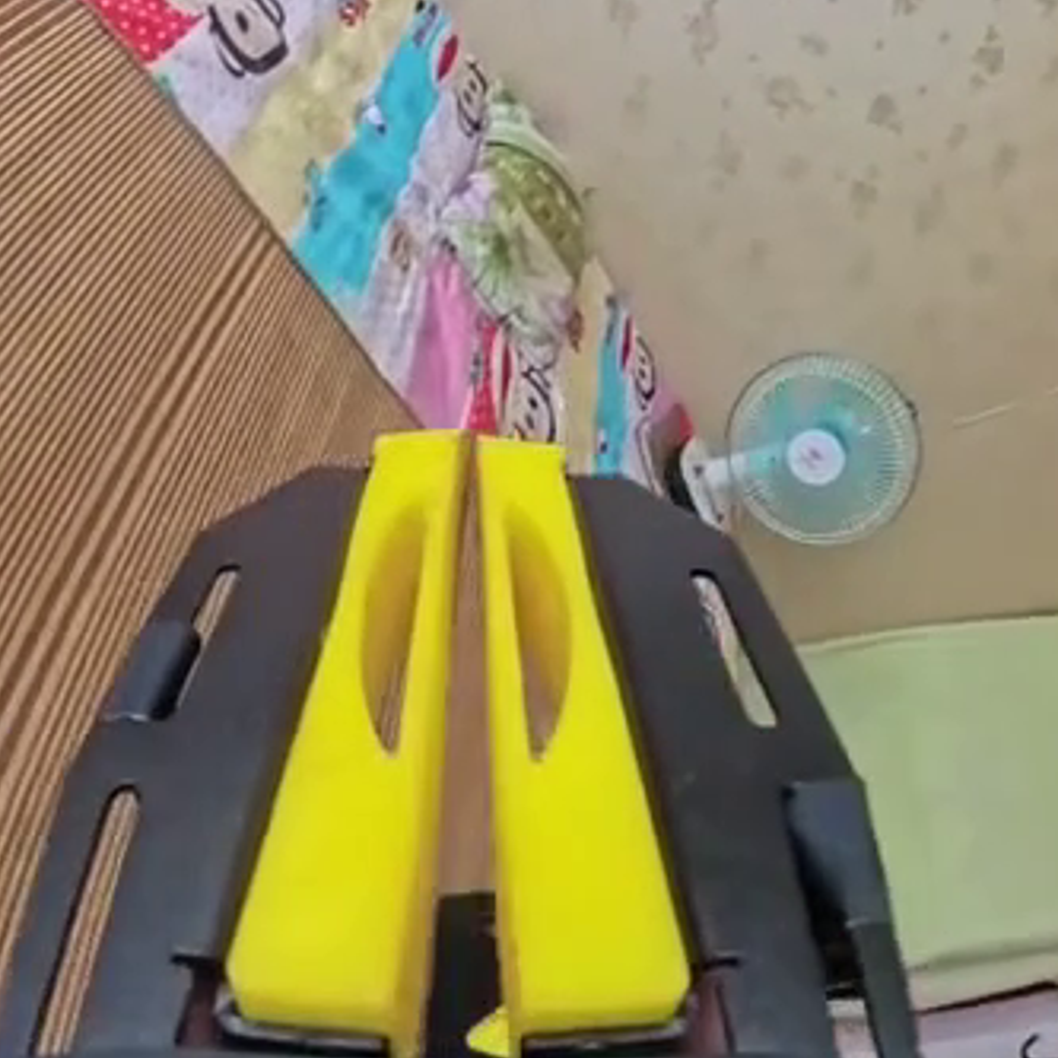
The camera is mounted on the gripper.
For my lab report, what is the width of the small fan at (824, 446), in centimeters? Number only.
36
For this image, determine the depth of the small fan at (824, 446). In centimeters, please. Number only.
157
